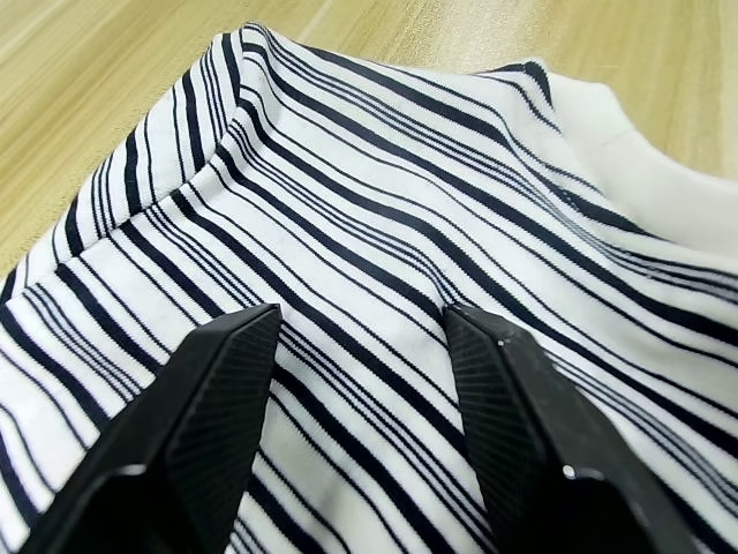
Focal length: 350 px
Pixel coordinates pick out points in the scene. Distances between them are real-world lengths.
Pixel (x=551, y=155) lies at a distance from pixel (x=710, y=290) of about 5.9 cm.
The camera depth at pixel (x=280, y=473) is 8.8 cm.
Pixel (x=551, y=155) and pixel (x=426, y=67) differ in depth, and the closer of them is pixel (x=551, y=155).
The depth of pixel (x=710, y=290) is 8.4 cm.
Pixel (x=501, y=307) has a depth from the camera of 10.2 cm.
